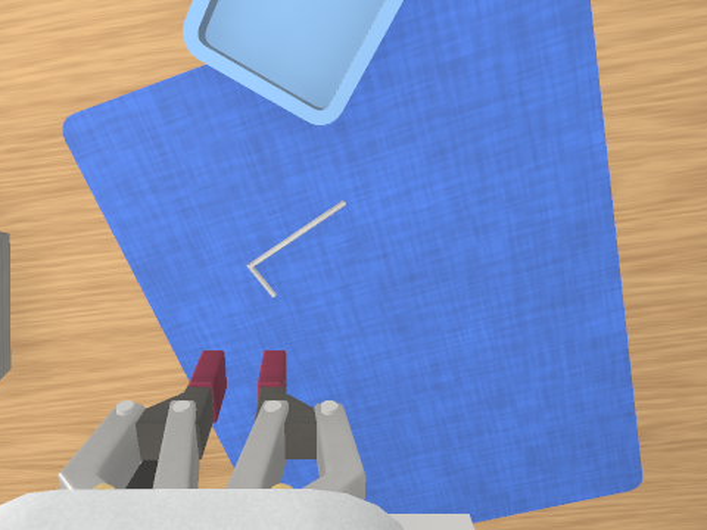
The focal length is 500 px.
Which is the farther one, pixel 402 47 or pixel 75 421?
pixel 75 421

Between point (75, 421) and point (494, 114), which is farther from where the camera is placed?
point (75, 421)

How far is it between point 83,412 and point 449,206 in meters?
0.269

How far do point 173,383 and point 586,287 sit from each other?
25.7 cm

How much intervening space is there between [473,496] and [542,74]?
277 millimetres

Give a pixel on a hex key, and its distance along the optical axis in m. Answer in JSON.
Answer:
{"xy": [286, 242], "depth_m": 0.273}

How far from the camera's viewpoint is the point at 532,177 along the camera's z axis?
0.268 m

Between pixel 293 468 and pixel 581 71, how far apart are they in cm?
29.4

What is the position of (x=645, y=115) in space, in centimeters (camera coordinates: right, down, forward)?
(14.5, -7.4, 26.0)

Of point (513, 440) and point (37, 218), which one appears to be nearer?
point (37, 218)

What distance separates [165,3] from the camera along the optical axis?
0.228 meters

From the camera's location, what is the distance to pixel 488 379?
317mm

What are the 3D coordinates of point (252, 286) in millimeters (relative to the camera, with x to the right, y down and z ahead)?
(-59, 13, 286)

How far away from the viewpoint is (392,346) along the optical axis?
30.5cm

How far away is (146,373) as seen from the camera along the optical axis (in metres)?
0.307

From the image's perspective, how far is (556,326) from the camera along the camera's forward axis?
0.998 ft

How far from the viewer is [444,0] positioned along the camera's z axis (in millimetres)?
234

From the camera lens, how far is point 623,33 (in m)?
0.244
